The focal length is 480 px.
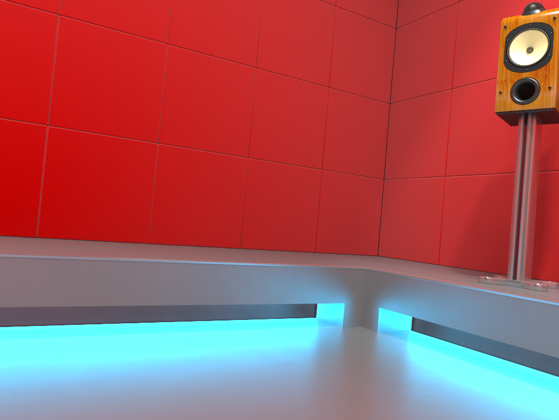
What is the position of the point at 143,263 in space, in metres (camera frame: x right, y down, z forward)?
(-0.44, 0.17, 1.58)

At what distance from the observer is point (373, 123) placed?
311cm

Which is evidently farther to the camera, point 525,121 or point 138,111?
point 138,111

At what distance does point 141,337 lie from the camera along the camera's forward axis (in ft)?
5.16

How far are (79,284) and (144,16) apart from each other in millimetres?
1461

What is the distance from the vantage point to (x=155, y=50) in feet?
7.84

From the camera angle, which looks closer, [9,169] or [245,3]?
[9,169]

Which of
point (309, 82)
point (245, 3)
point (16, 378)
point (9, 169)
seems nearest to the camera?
point (16, 378)

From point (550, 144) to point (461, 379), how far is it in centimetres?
135

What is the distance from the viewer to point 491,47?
2548 millimetres

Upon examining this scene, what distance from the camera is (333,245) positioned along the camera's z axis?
2.97m

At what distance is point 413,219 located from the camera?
115 inches

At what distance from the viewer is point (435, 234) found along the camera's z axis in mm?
2756

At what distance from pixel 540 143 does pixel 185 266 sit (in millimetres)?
1410

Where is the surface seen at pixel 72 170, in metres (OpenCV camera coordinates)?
(-0.94, -0.18, 2.21)

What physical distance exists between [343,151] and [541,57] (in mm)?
1385

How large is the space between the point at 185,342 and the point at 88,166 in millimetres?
1095

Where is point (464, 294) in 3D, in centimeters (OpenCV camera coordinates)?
(62, 28, 163)

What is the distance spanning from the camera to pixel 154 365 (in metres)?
1.30

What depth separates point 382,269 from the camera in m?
1.99

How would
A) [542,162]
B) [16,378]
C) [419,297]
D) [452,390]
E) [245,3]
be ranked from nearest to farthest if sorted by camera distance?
1. [16,378]
2. [452,390]
3. [419,297]
4. [542,162]
5. [245,3]

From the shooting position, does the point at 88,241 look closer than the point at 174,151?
Yes

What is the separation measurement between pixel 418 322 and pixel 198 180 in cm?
128
